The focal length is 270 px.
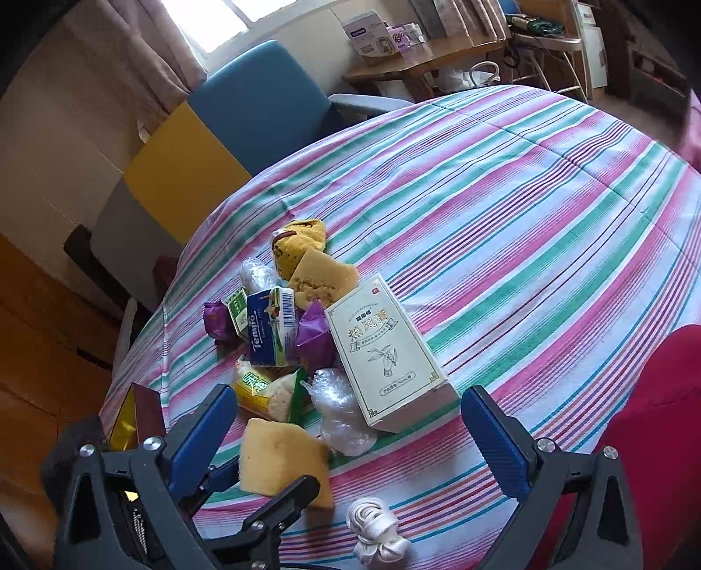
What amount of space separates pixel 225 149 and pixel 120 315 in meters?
1.223

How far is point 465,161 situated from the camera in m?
0.282

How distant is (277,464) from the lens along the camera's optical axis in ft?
0.481

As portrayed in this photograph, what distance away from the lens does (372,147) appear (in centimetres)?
38.9

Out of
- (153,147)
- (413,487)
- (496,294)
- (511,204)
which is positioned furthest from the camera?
(153,147)

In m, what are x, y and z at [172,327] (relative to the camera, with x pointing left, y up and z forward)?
(0.345, -0.042, 0.447)

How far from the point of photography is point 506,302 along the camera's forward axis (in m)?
0.184

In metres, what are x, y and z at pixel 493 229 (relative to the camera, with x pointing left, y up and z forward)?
(-0.137, 0.072, 0.221)

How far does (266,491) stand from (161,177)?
101.5 cm

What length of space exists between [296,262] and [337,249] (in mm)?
53

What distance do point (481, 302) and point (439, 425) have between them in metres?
0.100

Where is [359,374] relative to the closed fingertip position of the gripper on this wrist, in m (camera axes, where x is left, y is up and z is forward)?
(-0.006, -0.006, 0.035)

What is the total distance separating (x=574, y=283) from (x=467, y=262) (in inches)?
3.90

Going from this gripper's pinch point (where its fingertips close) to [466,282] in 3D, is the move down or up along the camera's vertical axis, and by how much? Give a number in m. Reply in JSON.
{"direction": "up", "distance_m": 0.056}

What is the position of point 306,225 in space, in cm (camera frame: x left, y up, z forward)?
(5.2, 10.0, 32.1)

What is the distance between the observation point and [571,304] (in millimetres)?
153

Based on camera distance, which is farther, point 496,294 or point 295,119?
point 295,119

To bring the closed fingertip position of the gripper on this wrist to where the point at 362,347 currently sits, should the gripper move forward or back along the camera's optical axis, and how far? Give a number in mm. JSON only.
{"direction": "forward", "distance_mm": 43}

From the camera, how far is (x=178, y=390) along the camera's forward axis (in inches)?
13.35

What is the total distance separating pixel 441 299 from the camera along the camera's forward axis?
0.713ft

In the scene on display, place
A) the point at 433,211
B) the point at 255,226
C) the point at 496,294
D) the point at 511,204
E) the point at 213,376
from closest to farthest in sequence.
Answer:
the point at 496,294 < the point at 511,204 < the point at 433,211 < the point at 213,376 < the point at 255,226

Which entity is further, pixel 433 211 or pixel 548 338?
pixel 433 211

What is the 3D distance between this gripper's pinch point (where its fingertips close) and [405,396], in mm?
35

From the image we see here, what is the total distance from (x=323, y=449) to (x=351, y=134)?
474mm

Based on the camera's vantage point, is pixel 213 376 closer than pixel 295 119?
Yes

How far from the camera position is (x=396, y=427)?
0.160 m

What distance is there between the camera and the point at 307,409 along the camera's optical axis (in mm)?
227
